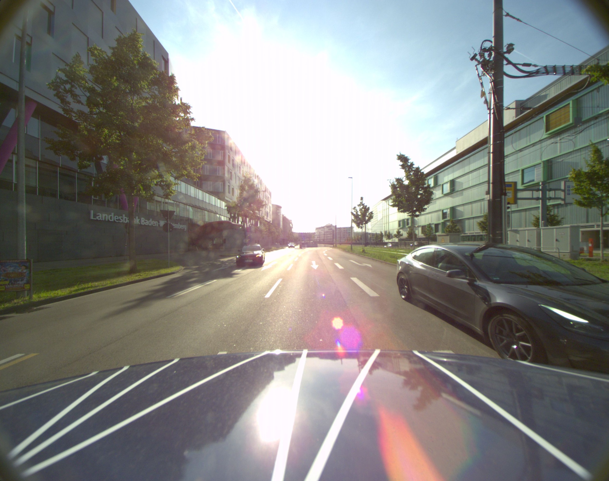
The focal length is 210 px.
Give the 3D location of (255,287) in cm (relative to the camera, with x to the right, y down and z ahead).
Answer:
(-193, 169, 818)

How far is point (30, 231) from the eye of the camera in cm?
1514

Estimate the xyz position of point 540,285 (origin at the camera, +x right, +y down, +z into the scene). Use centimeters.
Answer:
(379, 69, 344)

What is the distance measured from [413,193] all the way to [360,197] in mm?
12422

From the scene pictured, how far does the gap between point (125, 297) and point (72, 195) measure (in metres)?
20.0

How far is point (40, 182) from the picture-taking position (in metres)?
16.9

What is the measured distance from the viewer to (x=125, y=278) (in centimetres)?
1015

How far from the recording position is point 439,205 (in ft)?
207

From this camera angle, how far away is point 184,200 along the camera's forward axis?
114ft

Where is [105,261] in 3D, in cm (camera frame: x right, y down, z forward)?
(-1725, 156, 1845)

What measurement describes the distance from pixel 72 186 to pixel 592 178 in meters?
37.9

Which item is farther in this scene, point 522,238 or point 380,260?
point 522,238

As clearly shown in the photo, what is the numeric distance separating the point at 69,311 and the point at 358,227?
23.4 metres

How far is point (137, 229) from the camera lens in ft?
79.9

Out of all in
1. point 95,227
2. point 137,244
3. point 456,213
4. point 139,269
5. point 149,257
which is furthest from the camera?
point 456,213

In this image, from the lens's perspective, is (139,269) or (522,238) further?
(522,238)

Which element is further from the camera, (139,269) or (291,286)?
(139,269)

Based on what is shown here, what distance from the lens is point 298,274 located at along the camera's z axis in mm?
10839

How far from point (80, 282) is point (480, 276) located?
565 inches

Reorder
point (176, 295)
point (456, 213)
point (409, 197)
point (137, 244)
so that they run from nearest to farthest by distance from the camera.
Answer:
point (176, 295), point (409, 197), point (137, 244), point (456, 213)

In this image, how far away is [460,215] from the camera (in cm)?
5389

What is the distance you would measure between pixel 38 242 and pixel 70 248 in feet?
7.05

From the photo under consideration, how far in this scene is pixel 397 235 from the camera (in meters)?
79.4
